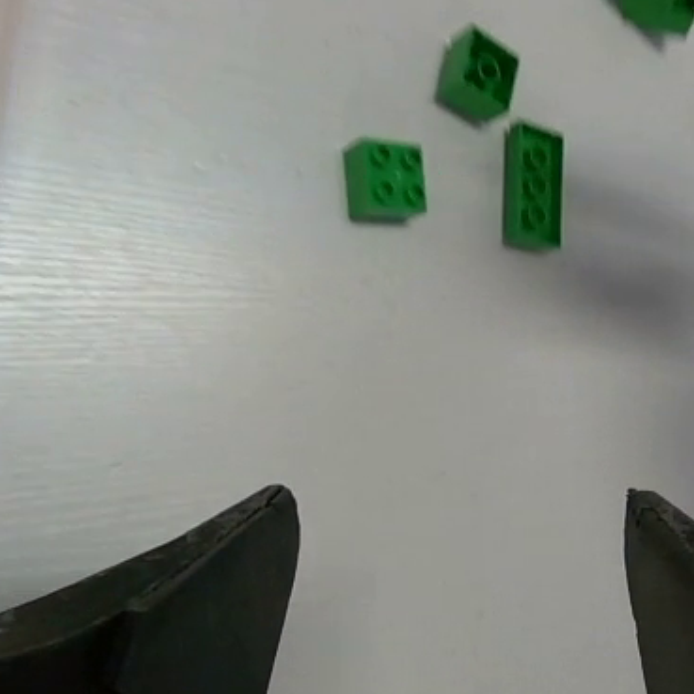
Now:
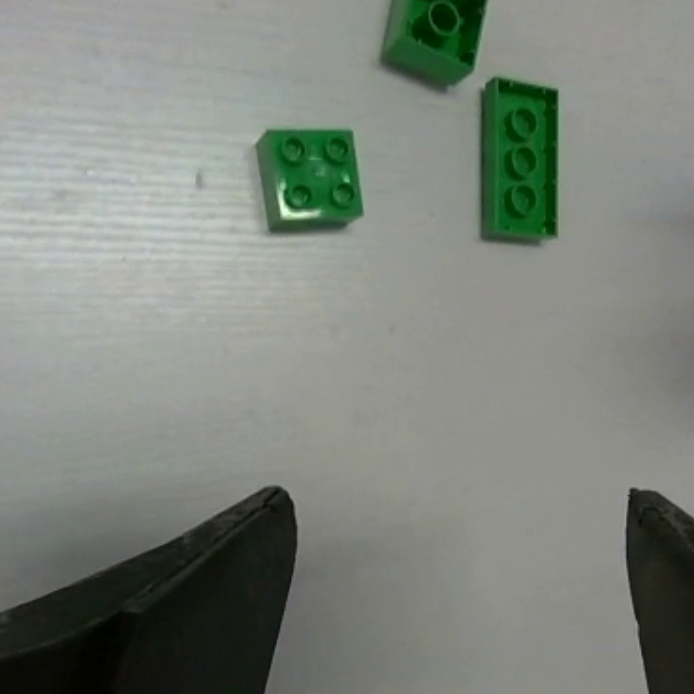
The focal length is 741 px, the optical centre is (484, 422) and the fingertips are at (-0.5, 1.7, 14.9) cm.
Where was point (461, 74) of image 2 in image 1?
[495, 114]
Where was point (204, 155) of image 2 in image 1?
[304, 155]
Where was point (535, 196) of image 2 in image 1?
[544, 214]
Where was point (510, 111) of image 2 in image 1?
[528, 148]
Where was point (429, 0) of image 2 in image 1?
[478, 55]
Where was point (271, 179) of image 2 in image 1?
[362, 177]
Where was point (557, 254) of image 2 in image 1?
[559, 263]
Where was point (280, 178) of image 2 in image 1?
[370, 176]
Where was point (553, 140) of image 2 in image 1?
[558, 173]
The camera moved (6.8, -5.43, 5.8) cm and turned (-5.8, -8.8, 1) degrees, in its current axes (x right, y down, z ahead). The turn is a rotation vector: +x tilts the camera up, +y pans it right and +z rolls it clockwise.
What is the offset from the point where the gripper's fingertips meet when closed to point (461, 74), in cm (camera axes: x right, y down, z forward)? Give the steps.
Same point in image 1: (495, 114)
Lens distortion: small
Corrected for the turn = (495, 114) rotated by (5.8, 8.8, -1) degrees = (607, 15)
Shift in x = 607 - 461 = 146 px
Pixels from centre = 607 - 484 = 123 px
Depth = (focal length * move right - pixels from centre * move ahead) / shift = (741 * 6.8 - 123 * 5.8) / 146 = (5038.8 - 713.4) / 146 = 4325.4 / 146 = 29.6 cm
Right of the camera ≈ -0.9 cm
Down from the camera ≈ -14.1 cm
From the fingertips = (right, down, depth) - fingertips = (-0.9, -14.1, 29.6) - (-0.5, 1.7, 14.9) = (-0.4, -15.8, 14.7) cm
Between the fingers? no
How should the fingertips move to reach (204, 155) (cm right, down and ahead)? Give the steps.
Same point in image 1: (304, 155)
Lens distortion: small
Corrected for the turn = (304, 155) rotated by (5.8, 8.8, -1) degrees = (411, 77)
Shift in x = 411 - 204 = 207 px
Pixels from centre = 411 - 484 = -73 px
Depth = (focal length * move right - pixels from centre * move ahead) / shift = (741 * 6.8 - (-73) * 5.8) / 207 = (5038.8 - (-423.4)) / 207 = 5462.2 / 207 = 26.4 cm
Right of the camera ≈ -10.1 cm
Down from the camera ≈ -9.6 cm
From the fingertips = (right, down, depth) - fingertips = (-10.1, -9.6, 26.4) - (-0.5, 1.7, 14.9) = (-9.6, -11.3, 11.5) cm
Between the fingers? no
